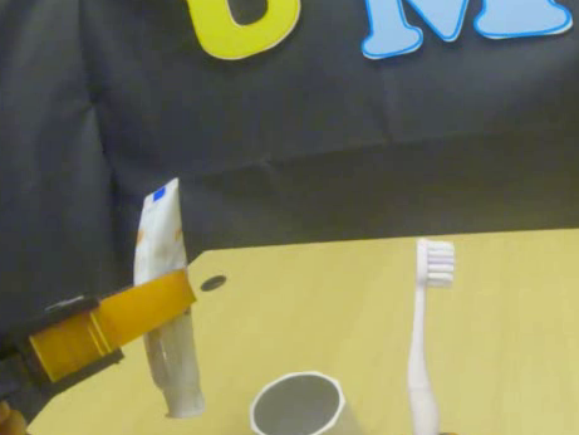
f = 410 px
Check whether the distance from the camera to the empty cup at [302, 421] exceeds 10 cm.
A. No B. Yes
B

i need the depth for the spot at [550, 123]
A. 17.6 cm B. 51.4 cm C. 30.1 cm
B

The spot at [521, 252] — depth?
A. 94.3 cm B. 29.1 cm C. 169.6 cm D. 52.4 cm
D

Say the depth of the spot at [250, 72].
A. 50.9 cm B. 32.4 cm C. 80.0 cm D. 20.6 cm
C

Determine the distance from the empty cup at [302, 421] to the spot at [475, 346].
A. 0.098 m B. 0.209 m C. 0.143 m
B

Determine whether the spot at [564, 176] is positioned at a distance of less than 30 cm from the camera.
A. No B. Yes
A

